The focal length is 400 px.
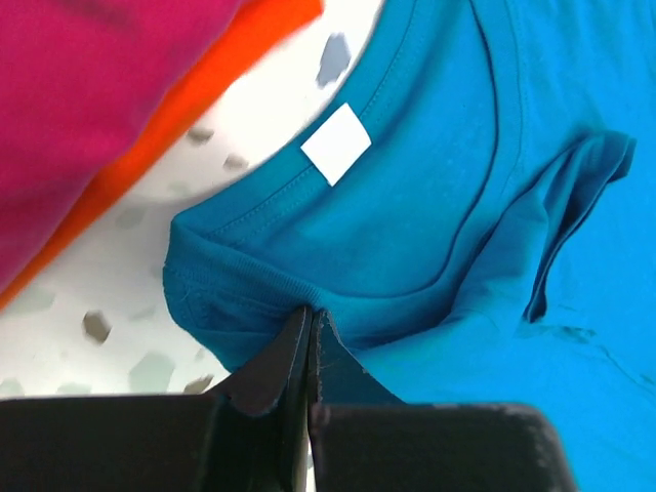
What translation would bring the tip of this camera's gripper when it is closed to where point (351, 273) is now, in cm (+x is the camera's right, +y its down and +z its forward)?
(1.6, -1.3, 4.1)

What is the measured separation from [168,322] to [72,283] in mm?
38

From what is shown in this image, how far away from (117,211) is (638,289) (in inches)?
13.93

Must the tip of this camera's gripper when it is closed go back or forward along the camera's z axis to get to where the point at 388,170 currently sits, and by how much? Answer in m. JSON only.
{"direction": "forward", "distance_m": 0.033}

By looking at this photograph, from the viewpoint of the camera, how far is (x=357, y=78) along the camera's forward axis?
0.163 m

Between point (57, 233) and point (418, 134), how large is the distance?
14.5 cm

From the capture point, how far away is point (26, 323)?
0.463 feet

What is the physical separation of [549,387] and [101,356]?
0.285 metres

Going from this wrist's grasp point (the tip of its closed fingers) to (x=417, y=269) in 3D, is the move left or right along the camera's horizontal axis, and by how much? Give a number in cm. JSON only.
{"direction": "right", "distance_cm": 5.1}

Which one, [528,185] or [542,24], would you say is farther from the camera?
[528,185]

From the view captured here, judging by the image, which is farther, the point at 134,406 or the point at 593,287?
the point at 593,287

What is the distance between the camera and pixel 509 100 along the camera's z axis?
0.201 metres

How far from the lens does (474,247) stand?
0.220 metres

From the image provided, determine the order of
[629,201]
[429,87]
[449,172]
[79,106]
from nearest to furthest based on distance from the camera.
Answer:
1. [79,106]
2. [429,87]
3. [449,172]
4. [629,201]

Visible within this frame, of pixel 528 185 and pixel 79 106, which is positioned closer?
pixel 79 106

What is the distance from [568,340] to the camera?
282 mm

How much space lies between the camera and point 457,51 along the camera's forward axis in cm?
17.8

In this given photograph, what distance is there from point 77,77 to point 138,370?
123 millimetres

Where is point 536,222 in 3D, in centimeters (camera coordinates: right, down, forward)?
(11.0, -1.4, 21.7)

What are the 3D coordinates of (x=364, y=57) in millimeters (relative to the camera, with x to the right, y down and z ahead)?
(12, -78, 161)

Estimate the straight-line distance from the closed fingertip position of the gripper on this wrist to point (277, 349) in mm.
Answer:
48

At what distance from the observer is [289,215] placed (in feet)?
0.545

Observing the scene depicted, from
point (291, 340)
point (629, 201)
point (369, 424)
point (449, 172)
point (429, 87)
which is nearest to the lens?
point (369, 424)

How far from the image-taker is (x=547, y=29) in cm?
19.9

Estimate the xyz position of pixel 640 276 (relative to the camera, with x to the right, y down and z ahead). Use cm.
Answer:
(23.2, 2.0, 30.0)

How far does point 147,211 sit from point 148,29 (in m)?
0.075

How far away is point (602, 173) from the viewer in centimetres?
23.0
